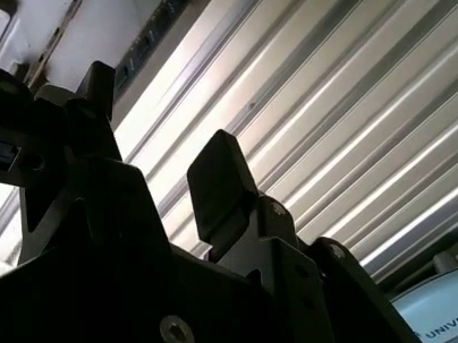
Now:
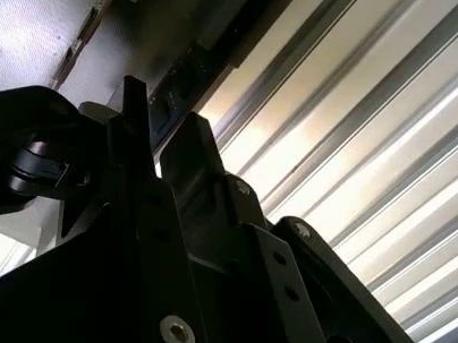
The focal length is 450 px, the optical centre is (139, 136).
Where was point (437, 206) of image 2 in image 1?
[364, 134]
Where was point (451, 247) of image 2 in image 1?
[379, 170]
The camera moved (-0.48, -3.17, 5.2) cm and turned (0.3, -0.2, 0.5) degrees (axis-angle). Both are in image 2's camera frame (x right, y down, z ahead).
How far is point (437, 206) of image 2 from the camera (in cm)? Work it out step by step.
Match in image 1: (364, 134)
Lens distortion: small
With the camera's turn undone = (364, 134) rotated by (-0.3, 0.2, -0.5) degrees = (366, 134)
Parallax in y = 134 - 206 = -72 px
Pixels from centre = 134 - 136 = -2 px
Depth = (focal length * move down - pixels from centre * move ahead) / parallax = (450 * (-3.17) - (-2) * 5.2) / (-72) = (-1426.5 - (-10.4)) / (-72) = -1416.1 / (-72) = 19.7 cm
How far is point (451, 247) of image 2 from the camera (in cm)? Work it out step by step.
Match in image 1: (379, 170)
Lens distortion: too large to triangulate
Estimated depth ≈ 20.8 cm
